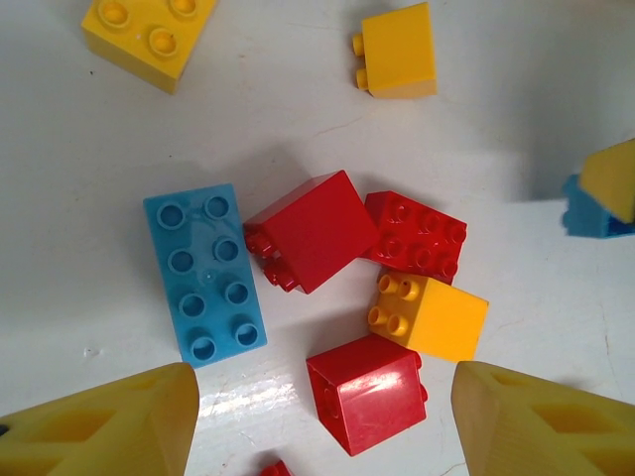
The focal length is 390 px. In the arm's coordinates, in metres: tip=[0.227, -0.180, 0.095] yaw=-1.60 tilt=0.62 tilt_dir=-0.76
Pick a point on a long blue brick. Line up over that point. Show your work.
Long blue brick: at (203, 273)
Where the gripper would land: (257, 331)
Gap right in the picture ~ -0.020 m
Gap up in the picture ~ 0.023 m
Picture right, in the arm's axes = (cos(yaw), sin(yaw)) = (cos(-1.60), sin(-1.60)) = (-0.029, -1.000)
Picture up, in the arm's axes = (-sin(yaw), cos(yaw)) = (1.000, -0.029)
Move = gap right * picture right + gap up * picture up = -0.020 * (-0.029, -1.000) + 0.023 * (1.000, -0.029) = (0.024, 0.019) m
New position = tip + move = (0.227, -0.180) + (0.024, 0.019) = (0.251, -0.161) m
Distance to move = sqrt(0.024**2 + 0.019**2) = 0.031 m
Lined up before the move (within 0.02 m)? 0.031 >= 0.02, so no
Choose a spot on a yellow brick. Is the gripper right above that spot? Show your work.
Yellow brick: at (429, 317)
Where the gripper would land: (257, 331)
Gap right in the picture ~ 0.071 m
Gap up in the picture ~ 0.000 m
Picture right, in the arm's axes = (cos(yaw), sin(yaw)) = (cos(-1.60), sin(-1.60)) = (-0.029, -1.000)
Picture up, in the arm's axes = (-sin(yaw), cos(yaw)) = (1.000, -0.029)
Move = gap right * picture right + gap up * picture up = 0.071 * (-0.029, -1.000) + 0.000 * (1.000, -0.029) = (-0.002, -0.071) m
New position = tip + move = (0.227, -0.180) + (-0.002, -0.071) = (0.225, -0.251) m
Distance to move = sqrt((-0.002)**2 + (-0.071)**2) = 0.071 m
Lined up (within 0.02 m)? 0.071 >= 0.02, so no
